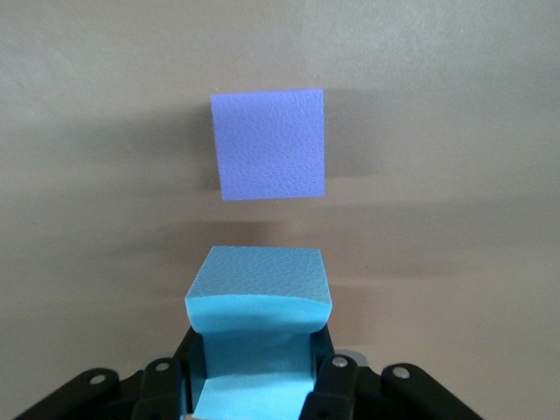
| width of the blue block near (269, 133) (millimetres) | 57 |
